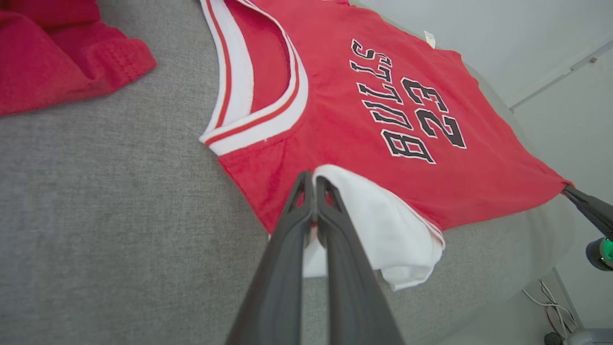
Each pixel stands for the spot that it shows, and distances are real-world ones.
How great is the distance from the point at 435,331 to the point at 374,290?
0.154 metres

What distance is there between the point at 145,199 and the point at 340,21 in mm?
230

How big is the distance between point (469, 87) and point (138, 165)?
14.71 inches

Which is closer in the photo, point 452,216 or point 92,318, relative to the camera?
point 92,318

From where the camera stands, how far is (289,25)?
18.8 centimetres

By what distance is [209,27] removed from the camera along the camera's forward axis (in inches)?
6.02

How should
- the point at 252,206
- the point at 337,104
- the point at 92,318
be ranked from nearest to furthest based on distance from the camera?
1. the point at 92,318
2. the point at 252,206
3. the point at 337,104

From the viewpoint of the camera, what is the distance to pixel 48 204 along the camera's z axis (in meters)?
0.082

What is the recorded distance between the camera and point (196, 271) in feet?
0.327

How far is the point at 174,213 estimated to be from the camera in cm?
10.2

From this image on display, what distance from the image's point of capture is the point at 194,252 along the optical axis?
0.101 metres

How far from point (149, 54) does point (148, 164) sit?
0.056 m

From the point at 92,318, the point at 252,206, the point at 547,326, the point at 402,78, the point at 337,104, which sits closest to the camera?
the point at 92,318

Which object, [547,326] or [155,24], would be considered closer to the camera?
[155,24]

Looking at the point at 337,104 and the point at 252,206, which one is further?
the point at 337,104

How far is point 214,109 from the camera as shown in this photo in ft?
0.422

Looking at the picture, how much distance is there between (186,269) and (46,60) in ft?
0.321

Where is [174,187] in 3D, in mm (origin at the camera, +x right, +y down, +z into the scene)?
(-59, 10, 105)

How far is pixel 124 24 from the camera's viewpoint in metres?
0.123

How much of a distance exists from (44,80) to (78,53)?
0.020 metres

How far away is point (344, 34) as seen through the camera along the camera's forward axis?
22.4 cm

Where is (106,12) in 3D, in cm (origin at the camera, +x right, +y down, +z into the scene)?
(-10.7, -8.2, 12.0)

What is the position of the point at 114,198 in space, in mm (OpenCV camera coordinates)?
(-77, 14, 93)
